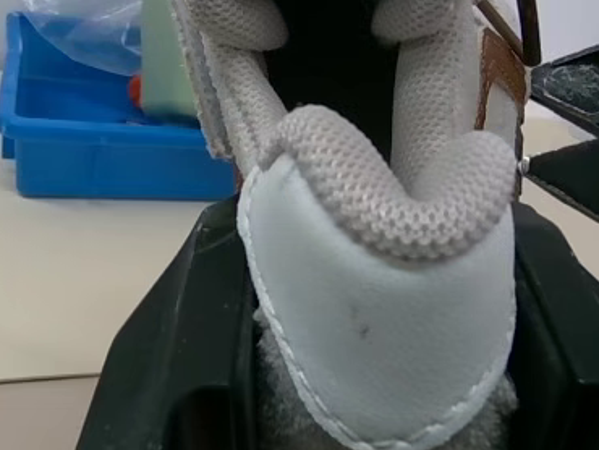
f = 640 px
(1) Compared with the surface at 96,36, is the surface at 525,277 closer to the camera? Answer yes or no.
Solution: Yes.
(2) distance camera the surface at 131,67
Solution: I'd estimate 20.5in.
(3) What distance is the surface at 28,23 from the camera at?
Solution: Looks like 20.0in.
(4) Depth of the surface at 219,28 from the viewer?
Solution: Looks like 3.2in.
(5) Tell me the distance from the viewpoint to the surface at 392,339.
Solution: Roughly 2.3in.
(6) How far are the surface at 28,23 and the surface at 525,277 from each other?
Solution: I get 20.8in.
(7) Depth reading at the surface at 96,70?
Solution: 21.6in.
